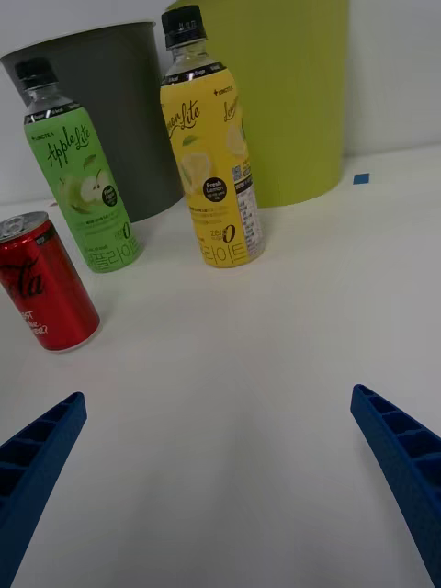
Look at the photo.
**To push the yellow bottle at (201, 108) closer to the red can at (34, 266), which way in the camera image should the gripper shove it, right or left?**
left

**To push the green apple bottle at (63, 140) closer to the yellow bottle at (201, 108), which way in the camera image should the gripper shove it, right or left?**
right

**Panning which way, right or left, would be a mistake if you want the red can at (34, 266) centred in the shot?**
right

